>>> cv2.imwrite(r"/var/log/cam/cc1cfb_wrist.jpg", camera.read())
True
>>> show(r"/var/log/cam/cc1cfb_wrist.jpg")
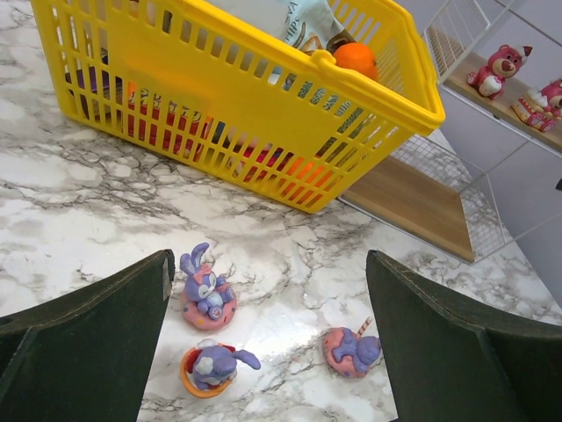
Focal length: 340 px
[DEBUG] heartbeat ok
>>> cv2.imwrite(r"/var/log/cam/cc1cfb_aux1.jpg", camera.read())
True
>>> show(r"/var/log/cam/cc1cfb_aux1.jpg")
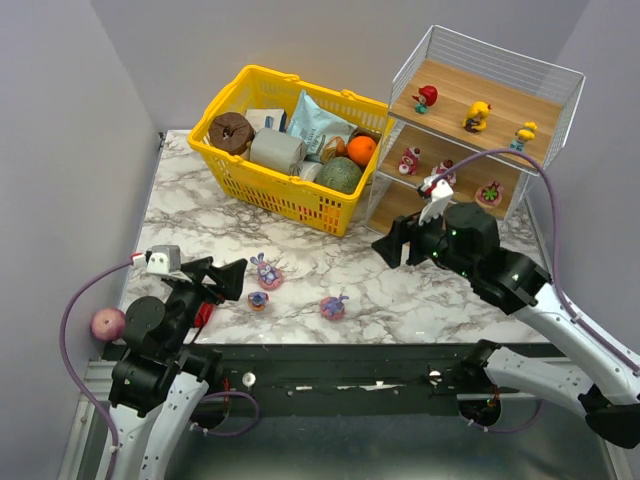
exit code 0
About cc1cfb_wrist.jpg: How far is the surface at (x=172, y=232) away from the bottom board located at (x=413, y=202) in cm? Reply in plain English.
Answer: The surface at (x=172, y=232) and the bottom board located at (x=413, y=202) are 45.9 centimetres apart.
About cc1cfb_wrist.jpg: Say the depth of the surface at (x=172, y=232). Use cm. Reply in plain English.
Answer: The depth of the surface at (x=172, y=232) is 42.6 centimetres.
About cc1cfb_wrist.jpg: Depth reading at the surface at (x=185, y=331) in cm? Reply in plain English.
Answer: Judging by eye, the surface at (x=185, y=331) is 36.7 centimetres from the camera.
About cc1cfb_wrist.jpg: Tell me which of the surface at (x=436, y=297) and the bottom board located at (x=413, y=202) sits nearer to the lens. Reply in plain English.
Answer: Comparing how far the surface at (x=436, y=297) and the bottom board located at (x=413, y=202) are from the camera, the nearer is the surface at (x=436, y=297).
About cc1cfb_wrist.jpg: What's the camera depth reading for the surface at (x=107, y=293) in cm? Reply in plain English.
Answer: From the lens, the surface at (x=107, y=293) is about 9.7 centimetres away.
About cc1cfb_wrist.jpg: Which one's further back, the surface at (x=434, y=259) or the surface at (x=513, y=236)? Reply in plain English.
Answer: Between the surface at (x=434, y=259) and the surface at (x=513, y=236), the greater distance from the camera belongs to the surface at (x=513, y=236).
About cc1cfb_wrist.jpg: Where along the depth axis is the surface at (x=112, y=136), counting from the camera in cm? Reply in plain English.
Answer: The depth of the surface at (x=112, y=136) is 46.9 centimetres.
